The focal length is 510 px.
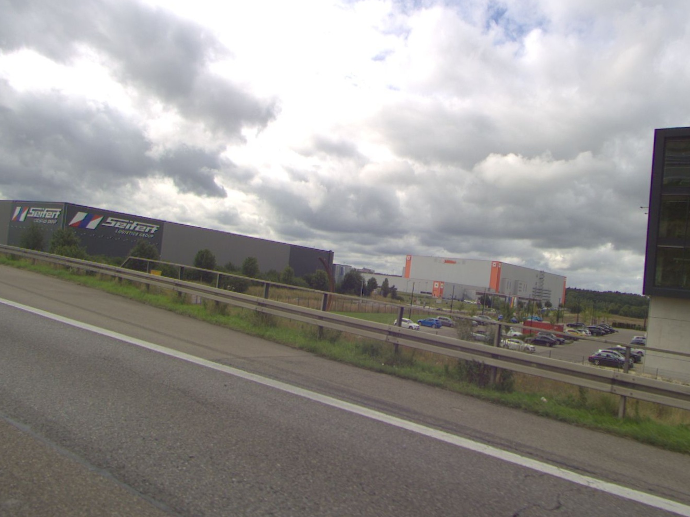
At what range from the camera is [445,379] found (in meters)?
8.48

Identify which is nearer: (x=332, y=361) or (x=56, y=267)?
(x=332, y=361)

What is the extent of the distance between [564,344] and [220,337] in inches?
2875

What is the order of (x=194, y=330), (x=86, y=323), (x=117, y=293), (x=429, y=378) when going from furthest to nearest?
(x=117, y=293) → (x=194, y=330) → (x=86, y=323) → (x=429, y=378)

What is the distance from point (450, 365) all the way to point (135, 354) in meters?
5.15

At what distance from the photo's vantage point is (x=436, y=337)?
8.90 meters

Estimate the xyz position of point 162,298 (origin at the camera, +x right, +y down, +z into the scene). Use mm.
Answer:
(-5284, 1143, 15382)

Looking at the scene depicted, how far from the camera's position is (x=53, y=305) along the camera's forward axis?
11.6 meters

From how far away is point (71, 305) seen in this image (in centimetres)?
1213

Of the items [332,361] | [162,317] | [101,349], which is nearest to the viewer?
[101,349]

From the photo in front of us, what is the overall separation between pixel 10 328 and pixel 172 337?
2.39 metres

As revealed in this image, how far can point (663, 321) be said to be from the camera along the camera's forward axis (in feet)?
172

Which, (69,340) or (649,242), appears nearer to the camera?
(69,340)

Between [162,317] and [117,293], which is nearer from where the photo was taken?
[162,317]

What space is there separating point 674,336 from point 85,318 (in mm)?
58052

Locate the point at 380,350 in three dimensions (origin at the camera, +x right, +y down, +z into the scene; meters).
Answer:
(0.71, 1.71, 9.87)

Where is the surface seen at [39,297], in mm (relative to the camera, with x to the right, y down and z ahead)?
(-7246, 915, 12831)

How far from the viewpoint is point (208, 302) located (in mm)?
14112

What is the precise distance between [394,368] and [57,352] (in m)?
5.03

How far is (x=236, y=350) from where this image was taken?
8889 mm

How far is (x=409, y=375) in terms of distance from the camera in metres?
8.63

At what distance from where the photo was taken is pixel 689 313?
51.1 meters

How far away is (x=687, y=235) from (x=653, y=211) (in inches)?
155
